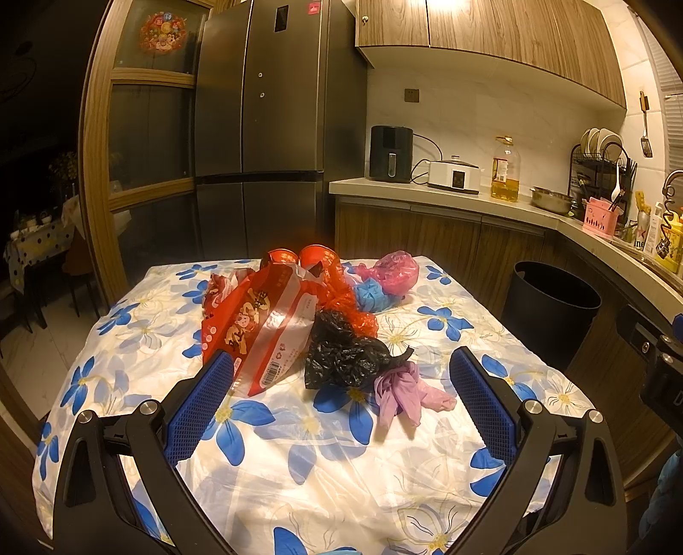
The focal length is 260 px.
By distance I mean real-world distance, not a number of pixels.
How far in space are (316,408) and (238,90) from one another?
121.4 centimetres

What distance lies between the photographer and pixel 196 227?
1.32m

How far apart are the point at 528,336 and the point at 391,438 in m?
0.35

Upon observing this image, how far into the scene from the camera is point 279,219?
41.69 inches

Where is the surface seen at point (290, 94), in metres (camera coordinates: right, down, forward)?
(-0.190, -0.712, 0.820)

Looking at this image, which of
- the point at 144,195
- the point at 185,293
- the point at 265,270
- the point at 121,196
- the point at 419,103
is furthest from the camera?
the point at 419,103

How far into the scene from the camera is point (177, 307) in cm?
39.6

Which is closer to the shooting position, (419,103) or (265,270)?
(265,270)

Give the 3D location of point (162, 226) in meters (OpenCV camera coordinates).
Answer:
(-0.923, -0.274, 1.132)

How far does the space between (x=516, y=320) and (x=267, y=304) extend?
1.469ft

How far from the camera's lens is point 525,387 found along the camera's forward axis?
268 mm

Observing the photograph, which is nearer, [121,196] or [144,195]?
[121,196]

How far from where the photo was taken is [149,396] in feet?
0.72

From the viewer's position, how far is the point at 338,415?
249mm

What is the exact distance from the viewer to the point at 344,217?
1.10 metres

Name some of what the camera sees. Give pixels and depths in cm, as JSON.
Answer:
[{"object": "blue glove", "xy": [372, 296], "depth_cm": 40.9}, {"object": "limp lilac glove", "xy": [400, 397], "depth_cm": 25.6}, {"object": "glossy blue-flowered cloth", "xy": [332, 453], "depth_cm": 20.6}, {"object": "pink bag", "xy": [397, 271], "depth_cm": 44.0}, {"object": "black crinkled bag", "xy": [342, 354], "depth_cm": 26.0}, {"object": "red-and-white snack bag", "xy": [260, 329], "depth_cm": 27.3}]

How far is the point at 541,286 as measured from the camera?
0.51 metres

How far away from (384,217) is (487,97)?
104.0cm
